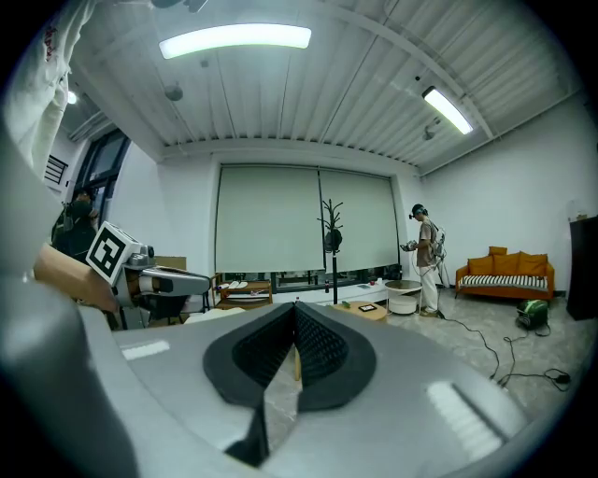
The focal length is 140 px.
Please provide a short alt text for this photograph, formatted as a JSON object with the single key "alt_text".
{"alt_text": "Fisheye view past a gripper's dark jaws into a white-walled room with window blinds, furniture and a person standing in the background."}
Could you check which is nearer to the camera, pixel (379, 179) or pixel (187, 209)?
Pixel (187, 209).
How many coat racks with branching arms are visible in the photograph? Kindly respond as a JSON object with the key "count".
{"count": 1}
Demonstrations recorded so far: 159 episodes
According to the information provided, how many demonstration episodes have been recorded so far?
A total of 159 episodes have been recorded so far.
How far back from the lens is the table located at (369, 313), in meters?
About 1.10 meters.
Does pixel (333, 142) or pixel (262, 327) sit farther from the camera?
Pixel (333, 142).
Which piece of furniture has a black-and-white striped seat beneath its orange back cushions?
The sofa on the right.
